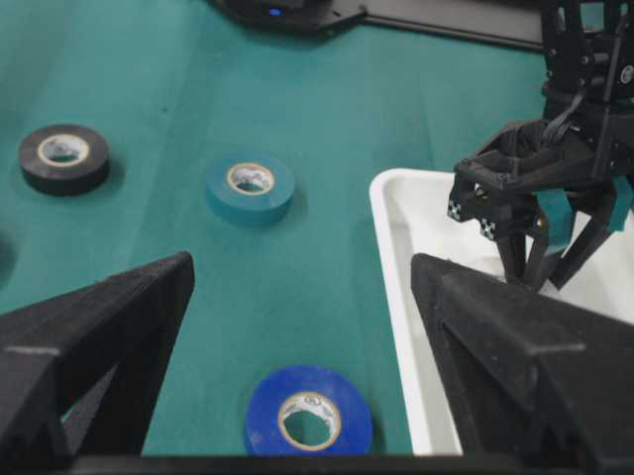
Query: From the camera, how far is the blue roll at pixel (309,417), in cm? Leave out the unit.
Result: 37.4
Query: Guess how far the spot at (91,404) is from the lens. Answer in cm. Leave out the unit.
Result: 12.2
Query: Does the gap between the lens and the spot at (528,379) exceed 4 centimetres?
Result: Yes
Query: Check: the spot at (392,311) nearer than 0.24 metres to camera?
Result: No
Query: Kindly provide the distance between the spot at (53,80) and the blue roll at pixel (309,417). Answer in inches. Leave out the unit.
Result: 15.2
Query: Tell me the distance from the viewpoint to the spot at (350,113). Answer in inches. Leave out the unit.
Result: 24.0
